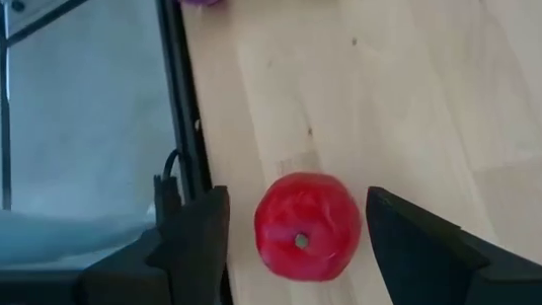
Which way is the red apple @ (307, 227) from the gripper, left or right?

Right

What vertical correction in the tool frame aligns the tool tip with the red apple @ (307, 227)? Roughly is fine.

Down 5 cm

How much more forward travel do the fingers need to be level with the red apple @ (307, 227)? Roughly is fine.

6 cm

